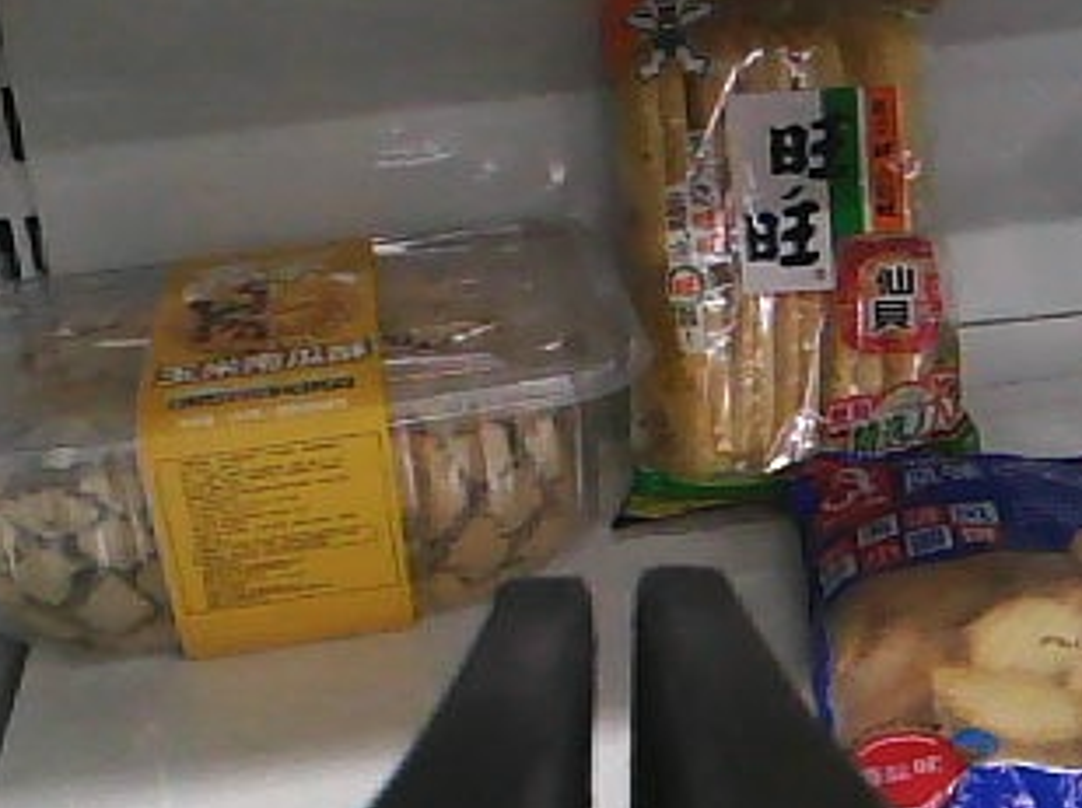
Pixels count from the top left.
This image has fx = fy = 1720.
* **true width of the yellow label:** 72 mm
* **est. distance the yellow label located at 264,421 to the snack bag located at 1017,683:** 223 mm
